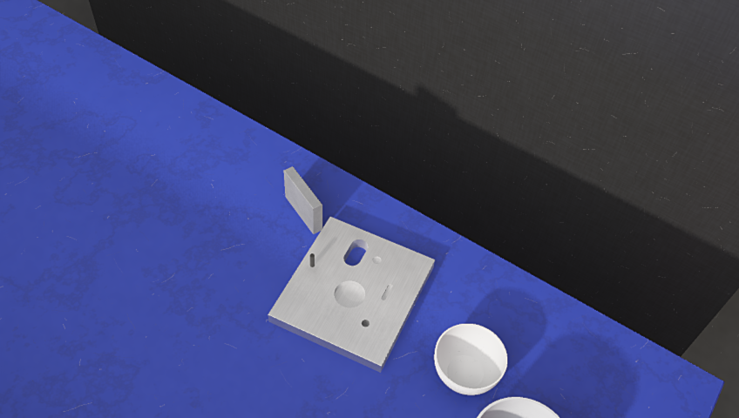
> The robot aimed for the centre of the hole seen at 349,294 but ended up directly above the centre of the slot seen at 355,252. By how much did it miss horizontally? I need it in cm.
7 centimeters
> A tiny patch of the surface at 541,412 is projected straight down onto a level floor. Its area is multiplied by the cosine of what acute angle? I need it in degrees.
89°
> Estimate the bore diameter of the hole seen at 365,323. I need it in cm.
1 centimeter
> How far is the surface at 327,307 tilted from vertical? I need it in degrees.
90°
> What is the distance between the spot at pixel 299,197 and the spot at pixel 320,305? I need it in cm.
16 centimeters
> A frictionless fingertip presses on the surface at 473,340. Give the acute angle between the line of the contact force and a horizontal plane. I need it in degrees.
25°
